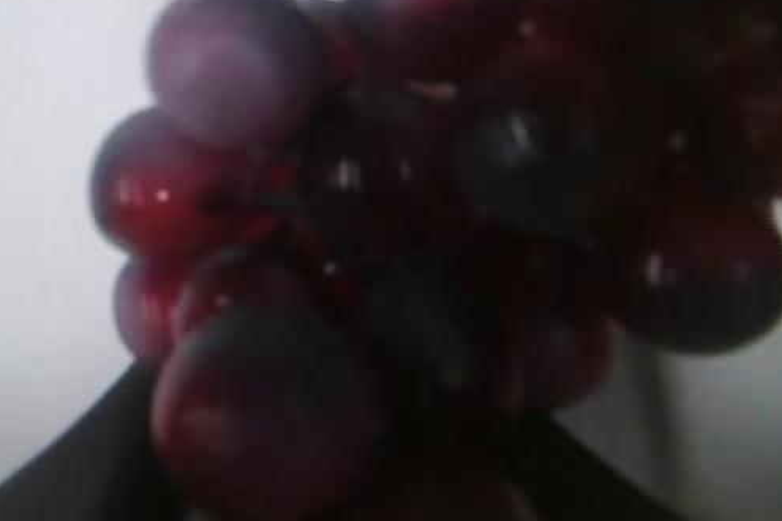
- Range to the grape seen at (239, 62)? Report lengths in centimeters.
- roughly 8.2 centimeters
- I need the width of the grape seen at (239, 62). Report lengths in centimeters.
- roughly 2.0 centimeters
